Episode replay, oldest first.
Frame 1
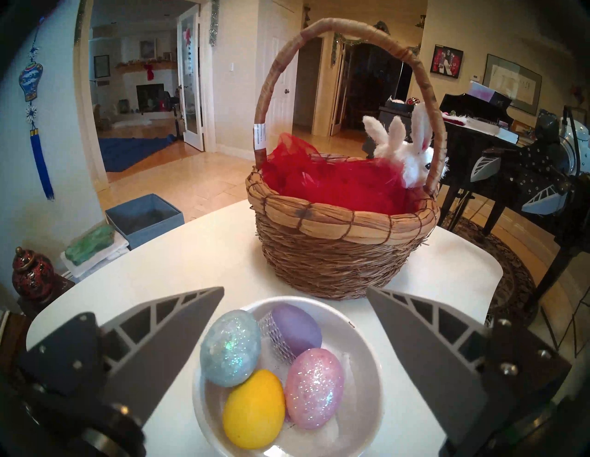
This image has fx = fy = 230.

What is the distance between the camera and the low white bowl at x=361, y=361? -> 0.17 m
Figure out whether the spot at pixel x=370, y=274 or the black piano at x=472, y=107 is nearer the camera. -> The spot at pixel x=370, y=274
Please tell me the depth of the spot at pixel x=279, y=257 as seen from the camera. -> 0.26 m
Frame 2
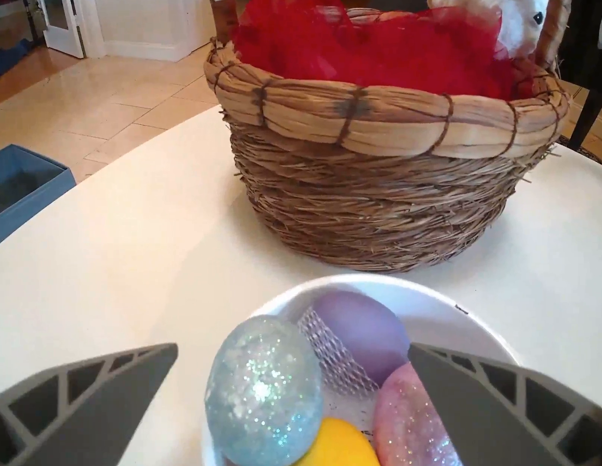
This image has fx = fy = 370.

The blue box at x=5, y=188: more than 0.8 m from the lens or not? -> Yes
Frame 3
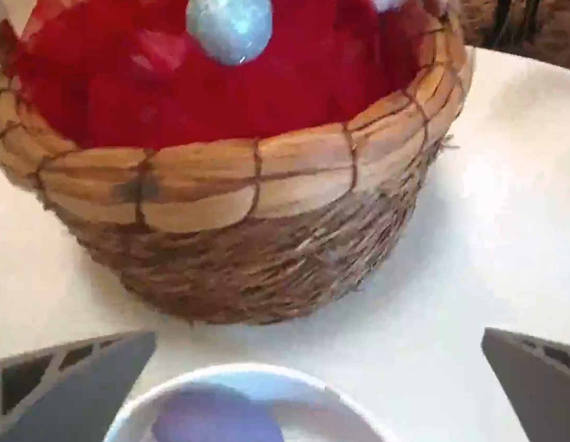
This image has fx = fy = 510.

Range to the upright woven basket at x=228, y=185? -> 0.18 m
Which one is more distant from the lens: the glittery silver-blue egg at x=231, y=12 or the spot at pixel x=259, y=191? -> The glittery silver-blue egg at x=231, y=12
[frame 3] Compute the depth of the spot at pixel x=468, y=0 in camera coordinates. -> 2.10 m
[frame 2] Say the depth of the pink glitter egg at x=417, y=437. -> 0.12 m
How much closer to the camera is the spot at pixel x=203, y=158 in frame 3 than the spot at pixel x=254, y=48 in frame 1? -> 2.21 m
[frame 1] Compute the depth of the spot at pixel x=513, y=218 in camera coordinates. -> 2.08 m
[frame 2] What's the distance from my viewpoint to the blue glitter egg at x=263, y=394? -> 0.11 m
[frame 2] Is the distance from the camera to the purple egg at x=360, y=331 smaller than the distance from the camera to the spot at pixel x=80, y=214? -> Yes
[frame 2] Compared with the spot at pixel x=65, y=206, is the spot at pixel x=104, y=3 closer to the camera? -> No
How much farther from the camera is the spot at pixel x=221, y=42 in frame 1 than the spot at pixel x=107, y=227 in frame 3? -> 2.28 m
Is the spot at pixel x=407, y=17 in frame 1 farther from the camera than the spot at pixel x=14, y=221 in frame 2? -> Yes
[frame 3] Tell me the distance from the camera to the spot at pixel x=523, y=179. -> 0.34 m
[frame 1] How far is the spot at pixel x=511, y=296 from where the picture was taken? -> 1.29 m
